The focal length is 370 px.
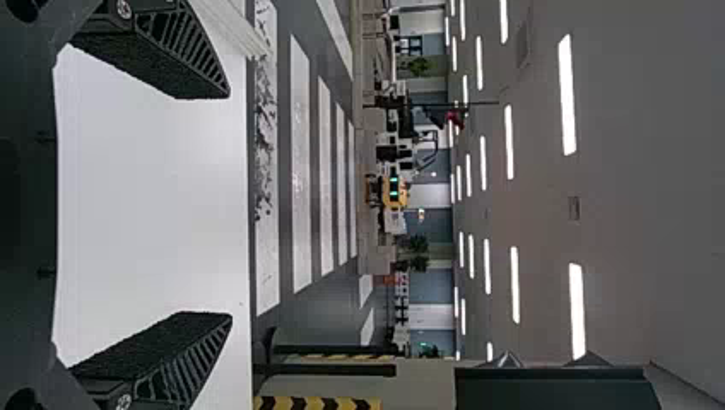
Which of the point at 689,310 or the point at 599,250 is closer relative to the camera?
the point at 689,310

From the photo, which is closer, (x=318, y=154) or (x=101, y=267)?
(x=101, y=267)

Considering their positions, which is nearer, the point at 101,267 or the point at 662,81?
the point at 101,267

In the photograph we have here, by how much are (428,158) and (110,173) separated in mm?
11598

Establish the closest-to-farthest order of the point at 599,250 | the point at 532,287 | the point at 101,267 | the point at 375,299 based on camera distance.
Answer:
the point at 101,267
the point at 599,250
the point at 532,287
the point at 375,299

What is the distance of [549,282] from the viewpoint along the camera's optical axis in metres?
4.635

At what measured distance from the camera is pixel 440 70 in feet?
35.287

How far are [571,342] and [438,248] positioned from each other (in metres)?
7.900

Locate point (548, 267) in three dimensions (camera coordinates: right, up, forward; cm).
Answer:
(226.8, -81.0, 466.9)

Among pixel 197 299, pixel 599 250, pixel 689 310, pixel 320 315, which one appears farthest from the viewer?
pixel 320 315

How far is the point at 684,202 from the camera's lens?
7.566ft

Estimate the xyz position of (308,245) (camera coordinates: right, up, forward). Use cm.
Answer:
(-57.0, -39.9, 354.8)

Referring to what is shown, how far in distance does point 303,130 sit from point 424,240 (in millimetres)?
9007

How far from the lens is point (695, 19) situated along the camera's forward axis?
7.281 feet

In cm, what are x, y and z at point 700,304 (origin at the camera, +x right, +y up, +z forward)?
(197.6, -60.6, 219.4)

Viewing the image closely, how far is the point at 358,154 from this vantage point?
6.705m

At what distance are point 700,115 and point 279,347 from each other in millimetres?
3031

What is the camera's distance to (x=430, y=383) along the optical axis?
7.927ft

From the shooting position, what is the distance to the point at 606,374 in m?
1.400

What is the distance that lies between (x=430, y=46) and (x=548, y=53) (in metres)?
6.816

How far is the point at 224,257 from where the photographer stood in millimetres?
540

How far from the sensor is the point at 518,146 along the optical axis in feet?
19.033

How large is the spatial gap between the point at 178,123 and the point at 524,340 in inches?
247.07
